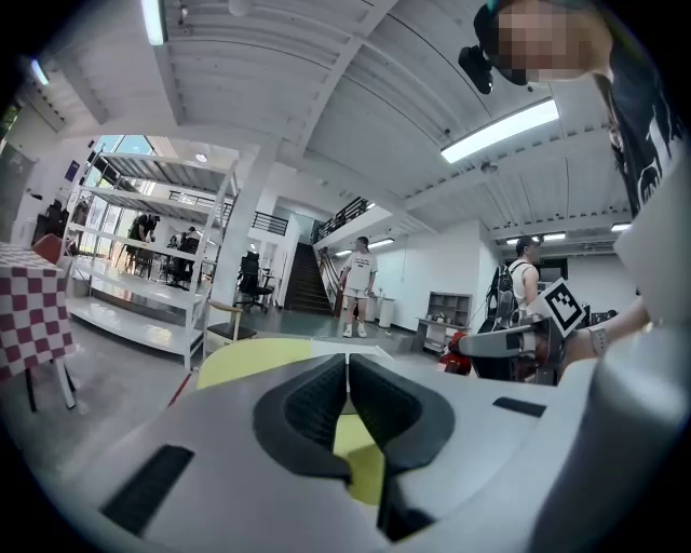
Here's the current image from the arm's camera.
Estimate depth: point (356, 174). The camera is 2.31 metres from point (356, 174).
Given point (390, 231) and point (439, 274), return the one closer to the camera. That would be point (439, 274).
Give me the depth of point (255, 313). Depth: 2.61 metres.
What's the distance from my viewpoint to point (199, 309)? 1.32 metres from the camera.
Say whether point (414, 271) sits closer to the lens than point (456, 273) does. No
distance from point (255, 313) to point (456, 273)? 3.82 metres
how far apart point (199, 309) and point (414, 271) roughly 3.99 metres
